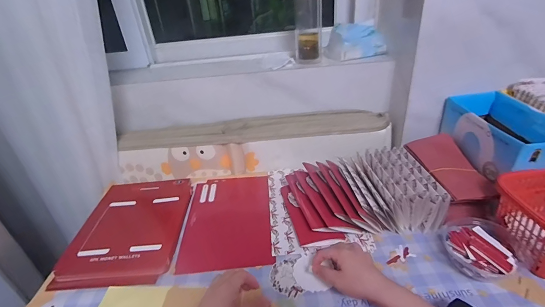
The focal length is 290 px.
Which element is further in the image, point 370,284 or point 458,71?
point 458,71

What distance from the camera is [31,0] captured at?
0.51 meters

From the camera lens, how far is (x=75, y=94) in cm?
59.9

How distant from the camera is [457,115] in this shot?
0.62m

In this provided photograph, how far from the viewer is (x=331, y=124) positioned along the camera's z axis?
0.70m

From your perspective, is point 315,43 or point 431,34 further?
point 315,43

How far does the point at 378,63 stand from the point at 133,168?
0.66 metres

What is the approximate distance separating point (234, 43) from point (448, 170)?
26.53 inches

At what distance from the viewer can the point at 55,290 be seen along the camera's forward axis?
1.590ft

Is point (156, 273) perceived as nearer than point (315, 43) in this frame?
Yes

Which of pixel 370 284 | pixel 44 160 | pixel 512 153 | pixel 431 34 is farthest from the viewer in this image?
pixel 44 160

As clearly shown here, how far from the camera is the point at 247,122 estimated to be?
750 mm

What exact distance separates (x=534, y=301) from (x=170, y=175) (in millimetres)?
727

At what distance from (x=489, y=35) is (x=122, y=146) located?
0.83 m

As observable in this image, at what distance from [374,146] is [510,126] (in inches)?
10.51

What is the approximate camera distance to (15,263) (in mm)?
537

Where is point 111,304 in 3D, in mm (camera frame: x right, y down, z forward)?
(-248, 233, 451)

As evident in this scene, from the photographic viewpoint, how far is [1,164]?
68.2cm

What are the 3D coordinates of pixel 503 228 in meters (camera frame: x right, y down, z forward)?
(0.372, 0.121, 0.471)

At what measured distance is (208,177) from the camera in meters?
0.74

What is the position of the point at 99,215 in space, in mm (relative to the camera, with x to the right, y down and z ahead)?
(-368, 133, 624)

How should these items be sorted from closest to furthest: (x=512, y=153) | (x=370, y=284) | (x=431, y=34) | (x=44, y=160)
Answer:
(x=370, y=284) → (x=512, y=153) → (x=431, y=34) → (x=44, y=160)

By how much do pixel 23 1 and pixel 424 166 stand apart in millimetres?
785
